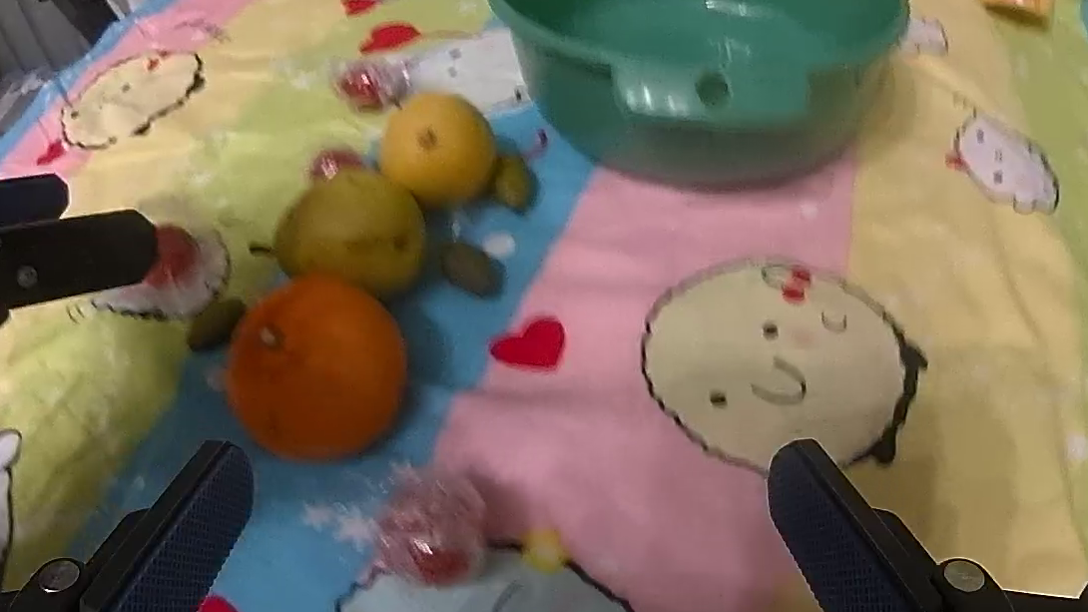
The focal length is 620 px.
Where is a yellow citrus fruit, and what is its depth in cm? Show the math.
Location: (438, 150)
Edges: (382, 135), (495, 165)
Span in pixels = sqrt((495 - 382)^2 + (165 - 135)^2) = 117 px
True span: about 5.1 cm
Distance from the camera = focal length * true span / span in pixels = 620 * 5.1 / 117 = 27.0 cm
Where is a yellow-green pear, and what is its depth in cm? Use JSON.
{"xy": [350, 233], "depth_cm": 22.3}
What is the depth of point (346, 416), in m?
0.188
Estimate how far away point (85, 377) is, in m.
0.245
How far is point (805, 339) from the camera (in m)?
0.211
